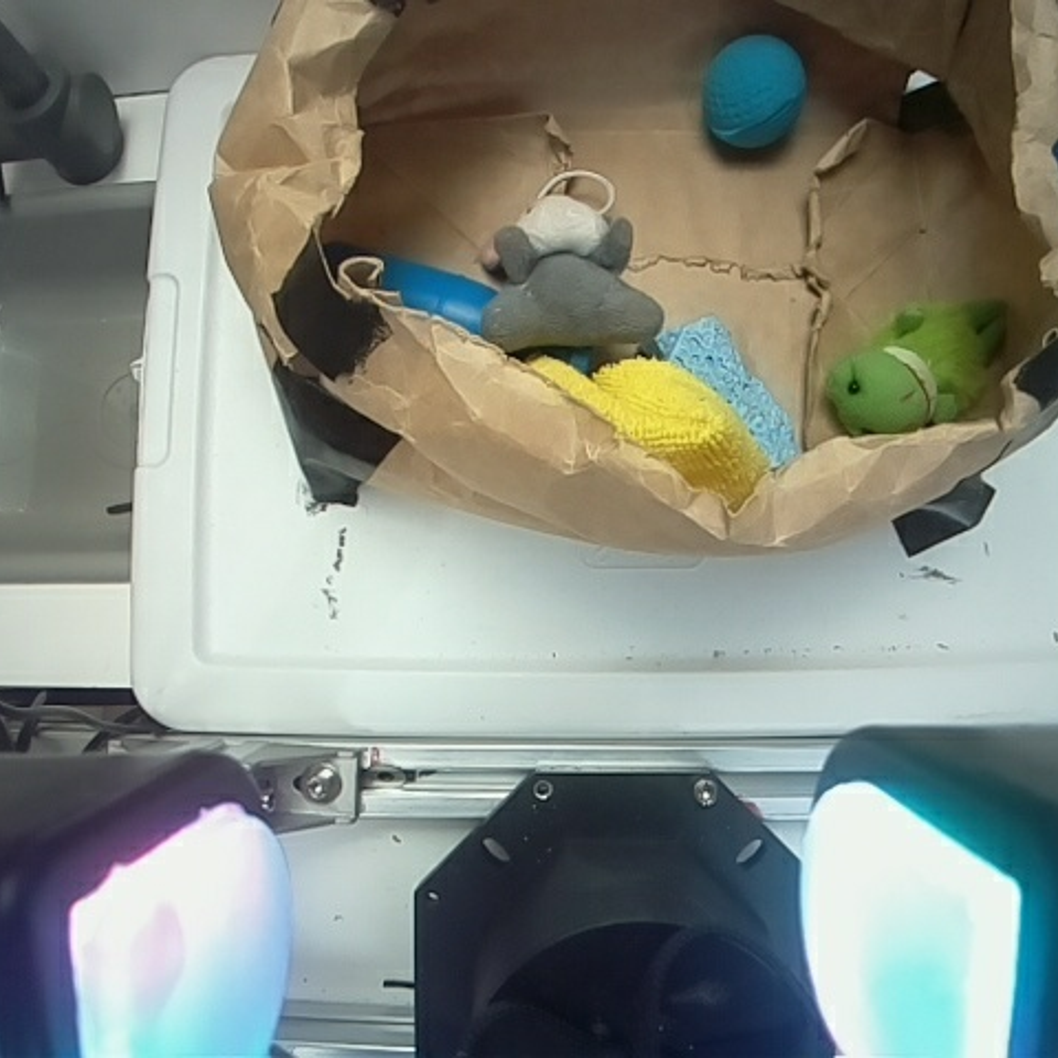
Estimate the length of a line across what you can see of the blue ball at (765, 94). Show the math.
True size ≈ 3.9 cm
Opposite edges: (702, 94), (805, 94)
Apparent size = 805 - 702 = 103 px
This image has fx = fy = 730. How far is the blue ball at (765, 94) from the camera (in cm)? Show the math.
Depth = focal length · true size / apparent size = 730 · 3.9 / 103 = 27.6 cm
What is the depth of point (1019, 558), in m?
0.276
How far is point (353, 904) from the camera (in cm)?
27.7
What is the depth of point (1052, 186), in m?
0.184
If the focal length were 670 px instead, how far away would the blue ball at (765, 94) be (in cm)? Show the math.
Depth = focal length · true size / apparent size = 670 · 3.9 / 103 = 25.4 cm
